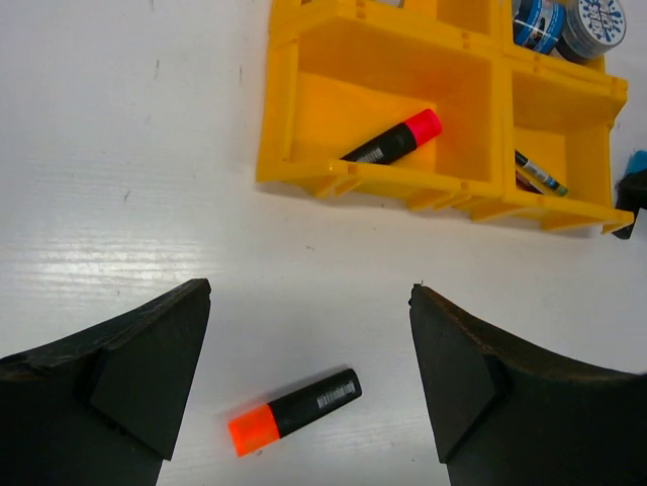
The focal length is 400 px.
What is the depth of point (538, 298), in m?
0.396
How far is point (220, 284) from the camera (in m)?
0.302
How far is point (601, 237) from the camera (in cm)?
43.3
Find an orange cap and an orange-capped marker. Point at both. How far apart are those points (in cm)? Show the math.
Orange cap: at (253, 430), depth ≈ 28.3 cm
Orange-capped marker: at (290, 412), depth ≈ 29.2 cm
Difference across the image ≈ 2.8 cm
Depth difference = 29.2 - 28.3 = 0.9 cm
Total distance = √(difference across the image² + depth difference²) = √(2.8² + 0.9²) = 2.9 cm
